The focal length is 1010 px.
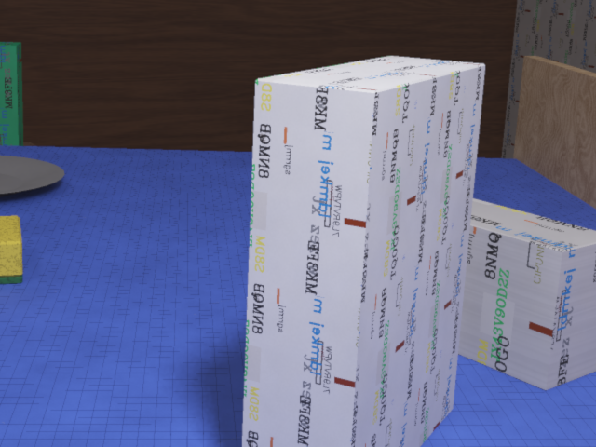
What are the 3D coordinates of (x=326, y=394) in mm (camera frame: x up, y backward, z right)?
(-80, -472, 13)

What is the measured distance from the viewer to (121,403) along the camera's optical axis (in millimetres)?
611

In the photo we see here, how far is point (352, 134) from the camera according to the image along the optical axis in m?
0.439

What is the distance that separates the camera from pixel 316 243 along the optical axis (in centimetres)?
45.8

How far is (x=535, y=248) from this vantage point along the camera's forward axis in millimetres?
652

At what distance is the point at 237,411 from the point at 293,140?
22.1cm

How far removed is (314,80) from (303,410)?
155mm

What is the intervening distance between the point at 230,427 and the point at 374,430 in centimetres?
11.8

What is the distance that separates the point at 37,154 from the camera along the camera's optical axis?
4.376 feet

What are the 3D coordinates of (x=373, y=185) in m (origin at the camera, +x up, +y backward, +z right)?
(0.017, -0.446, 0.033)

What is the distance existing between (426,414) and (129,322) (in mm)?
262

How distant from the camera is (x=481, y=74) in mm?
570

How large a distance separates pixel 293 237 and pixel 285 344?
0.172 feet

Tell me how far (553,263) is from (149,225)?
0.482m

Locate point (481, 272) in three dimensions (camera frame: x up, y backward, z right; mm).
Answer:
(-33, -689, 125)

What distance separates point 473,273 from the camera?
2.280 feet

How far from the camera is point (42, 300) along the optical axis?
2.568ft

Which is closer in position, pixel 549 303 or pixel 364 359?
pixel 364 359

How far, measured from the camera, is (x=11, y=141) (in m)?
1.850
